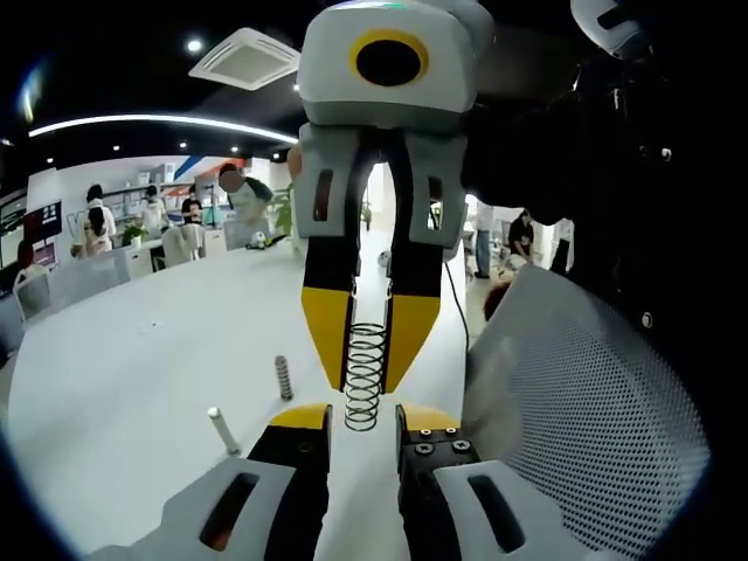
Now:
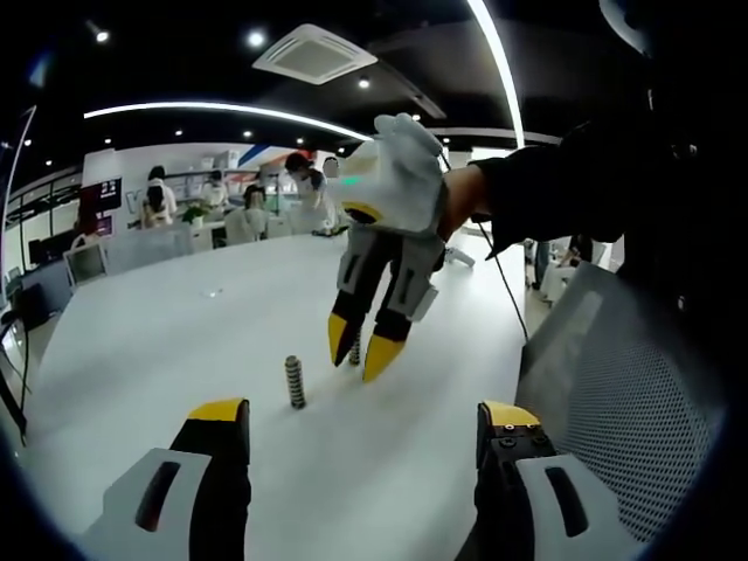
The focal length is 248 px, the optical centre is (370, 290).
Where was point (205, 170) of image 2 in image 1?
[141, 185]
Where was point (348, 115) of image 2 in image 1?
[282, 120]
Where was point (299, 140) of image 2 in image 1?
[234, 149]
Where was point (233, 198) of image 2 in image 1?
[171, 213]
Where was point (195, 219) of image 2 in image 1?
[134, 239]
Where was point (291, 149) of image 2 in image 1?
[225, 158]
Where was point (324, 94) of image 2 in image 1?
[258, 99]
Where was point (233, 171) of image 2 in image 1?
[169, 185]
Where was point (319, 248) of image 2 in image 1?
[252, 262]
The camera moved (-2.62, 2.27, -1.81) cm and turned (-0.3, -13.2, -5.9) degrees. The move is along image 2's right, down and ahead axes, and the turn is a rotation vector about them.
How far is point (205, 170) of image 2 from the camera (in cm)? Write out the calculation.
Match in image 1: (141, 185)
Lens distortion: too large to triangulate
Estimated depth ≈ 352.1 cm
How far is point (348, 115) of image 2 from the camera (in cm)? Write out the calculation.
Match in image 1: (282, 120)
Lens distortion: too large to triangulate
Estimated depth ≈ 403.3 cm
